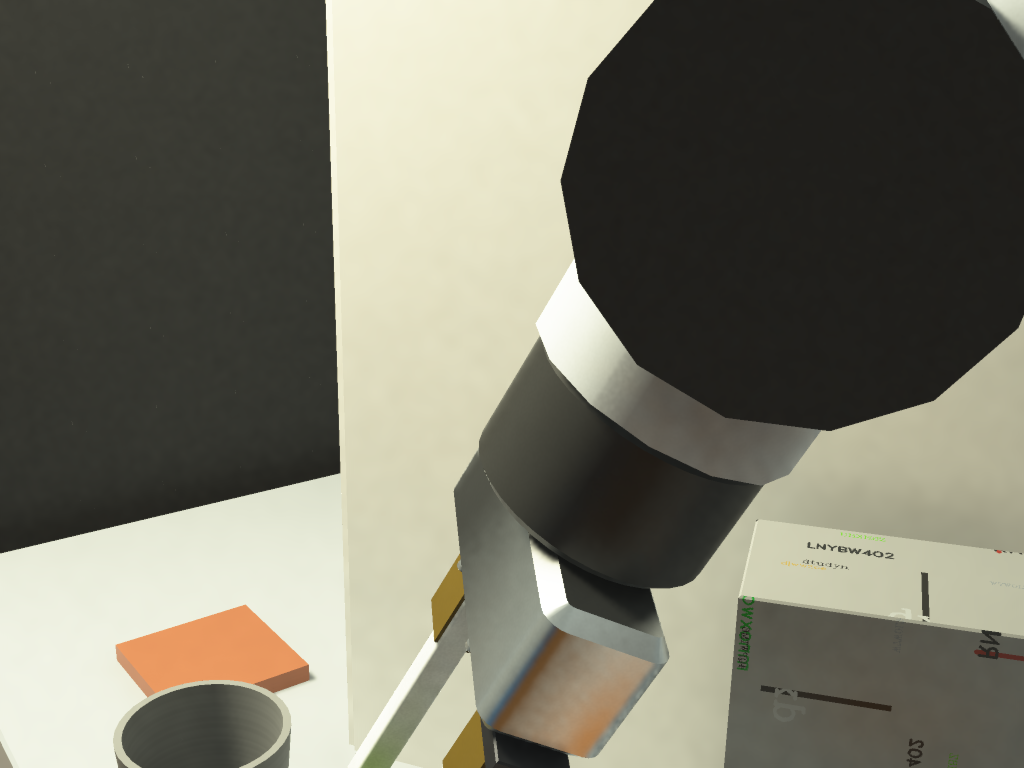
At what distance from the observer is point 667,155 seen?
10.69 inches

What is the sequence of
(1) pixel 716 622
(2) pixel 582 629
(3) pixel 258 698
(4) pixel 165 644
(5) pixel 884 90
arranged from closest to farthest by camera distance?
(5) pixel 884 90
(2) pixel 582 629
(3) pixel 258 698
(1) pixel 716 622
(4) pixel 165 644

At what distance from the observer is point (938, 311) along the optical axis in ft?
0.875

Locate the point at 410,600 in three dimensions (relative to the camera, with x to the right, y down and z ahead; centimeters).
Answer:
(-4.7, 10.0, 62.2)

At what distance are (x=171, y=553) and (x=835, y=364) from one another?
25.71 inches

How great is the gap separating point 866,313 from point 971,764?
9.76 inches

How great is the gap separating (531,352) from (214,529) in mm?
588

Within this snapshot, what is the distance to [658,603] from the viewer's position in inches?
22.67

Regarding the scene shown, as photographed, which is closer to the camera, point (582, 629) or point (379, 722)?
point (582, 629)

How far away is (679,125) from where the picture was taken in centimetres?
26.9

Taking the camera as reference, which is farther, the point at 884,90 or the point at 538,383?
the point at 538,383

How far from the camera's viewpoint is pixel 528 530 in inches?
13.12

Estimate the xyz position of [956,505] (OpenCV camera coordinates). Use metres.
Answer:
(0.170, 0.046, 0.515)

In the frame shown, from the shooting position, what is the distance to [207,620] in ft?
2.491

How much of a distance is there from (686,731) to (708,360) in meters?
0.348

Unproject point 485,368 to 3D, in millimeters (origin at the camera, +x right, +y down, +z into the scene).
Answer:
(-11, -7, 569)

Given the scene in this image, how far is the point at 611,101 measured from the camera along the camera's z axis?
10.68 inches

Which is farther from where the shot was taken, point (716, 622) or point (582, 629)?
point (716, 622)

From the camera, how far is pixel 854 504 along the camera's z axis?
0.530 metres

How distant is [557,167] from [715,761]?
26.8 cm

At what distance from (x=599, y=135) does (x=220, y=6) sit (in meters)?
0.639

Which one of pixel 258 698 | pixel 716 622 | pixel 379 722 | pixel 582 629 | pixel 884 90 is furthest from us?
pixel 716 622

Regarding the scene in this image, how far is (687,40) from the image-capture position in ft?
0.863
